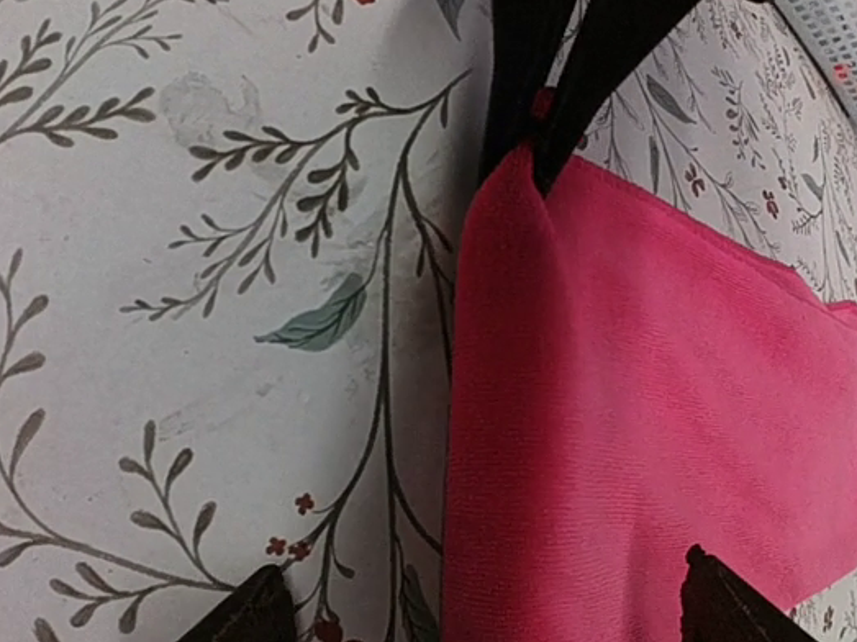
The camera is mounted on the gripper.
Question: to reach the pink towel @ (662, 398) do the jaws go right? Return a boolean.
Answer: True

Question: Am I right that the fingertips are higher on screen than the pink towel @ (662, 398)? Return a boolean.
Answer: False.

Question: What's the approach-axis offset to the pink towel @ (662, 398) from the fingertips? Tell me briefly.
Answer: Approximately 2.7 in.

